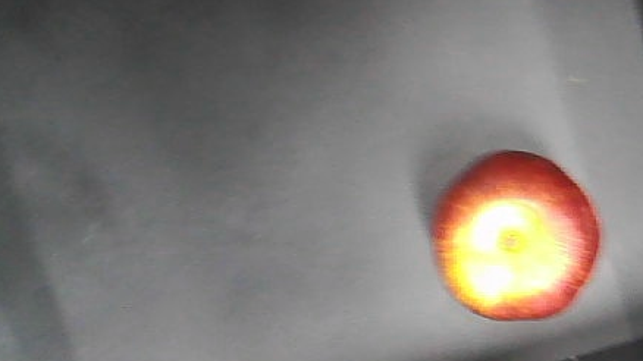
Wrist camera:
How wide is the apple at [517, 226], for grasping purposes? I'd say 2.7 inches.
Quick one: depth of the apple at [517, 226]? 11.3 inches.
